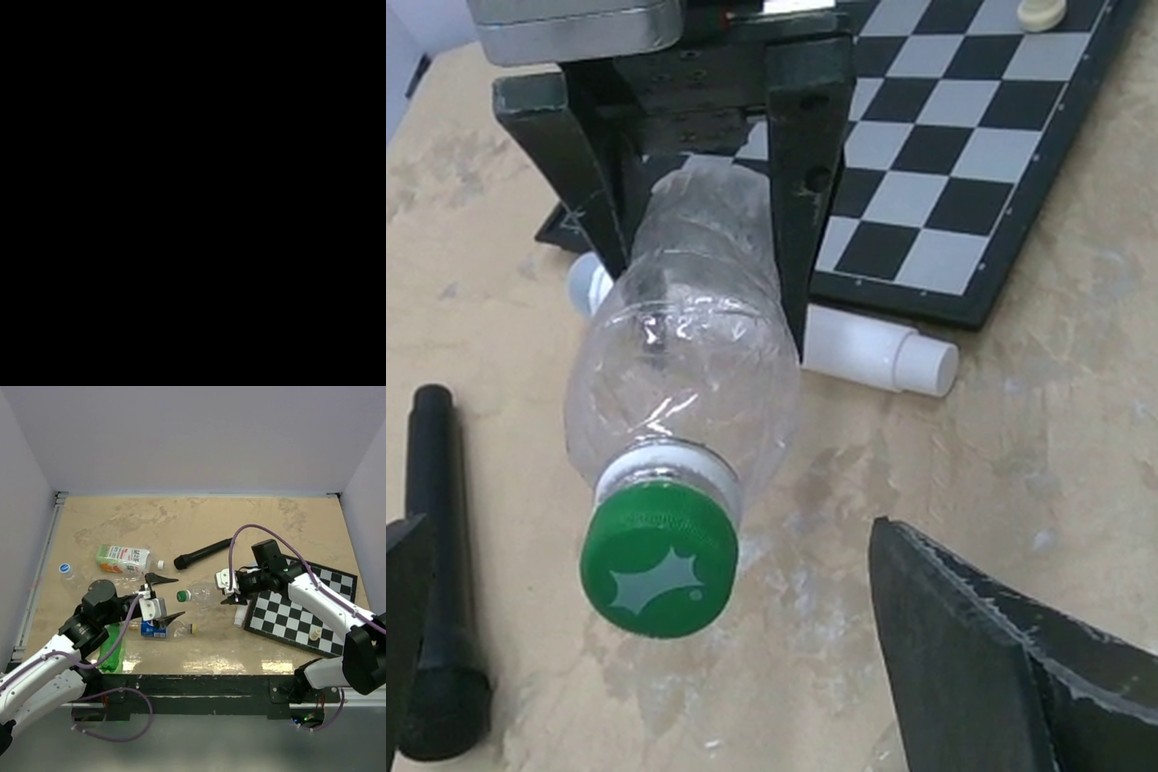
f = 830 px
How far away is the cap at (x=662, y=558) from the hand's fingertips (mm)?
9 millimetres.
